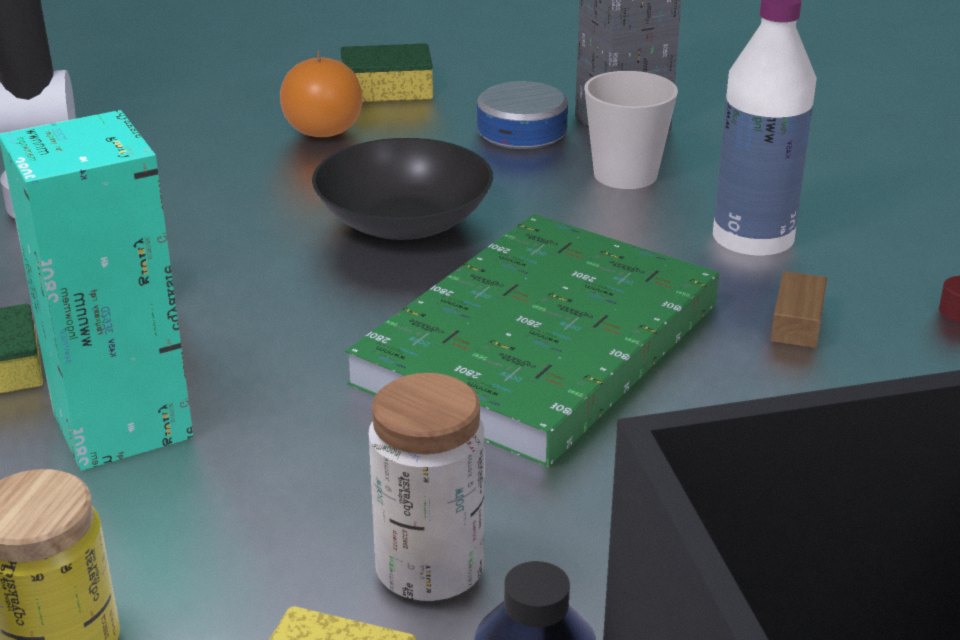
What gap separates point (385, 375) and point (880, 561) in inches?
16.00

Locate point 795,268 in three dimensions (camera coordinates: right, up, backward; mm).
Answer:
(251, 41, -1130)

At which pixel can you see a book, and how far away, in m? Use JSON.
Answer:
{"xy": [542, 331], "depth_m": 1.000}

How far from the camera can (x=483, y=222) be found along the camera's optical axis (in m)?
1.19

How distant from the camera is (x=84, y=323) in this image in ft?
2.82

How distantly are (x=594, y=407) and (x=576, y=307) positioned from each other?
104mm

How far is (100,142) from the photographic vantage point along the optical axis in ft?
2.76

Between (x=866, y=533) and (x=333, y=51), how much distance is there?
1.01 meters

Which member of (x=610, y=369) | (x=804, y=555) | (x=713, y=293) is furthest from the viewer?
(x=713, y=293)

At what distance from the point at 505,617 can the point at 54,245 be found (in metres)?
0.36

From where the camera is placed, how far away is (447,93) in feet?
4.67

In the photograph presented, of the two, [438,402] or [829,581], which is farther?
[438,402]

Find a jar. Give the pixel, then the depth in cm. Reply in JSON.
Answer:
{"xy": [427, 486], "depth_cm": 75.9}

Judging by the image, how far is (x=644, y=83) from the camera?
1258mm

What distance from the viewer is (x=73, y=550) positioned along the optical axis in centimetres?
72.2

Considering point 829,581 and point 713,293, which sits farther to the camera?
point 713,293

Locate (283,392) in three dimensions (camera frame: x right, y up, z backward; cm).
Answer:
(-13.6, -5.0, -98.5)

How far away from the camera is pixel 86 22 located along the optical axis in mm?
1589

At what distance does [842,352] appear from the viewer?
1028 mm
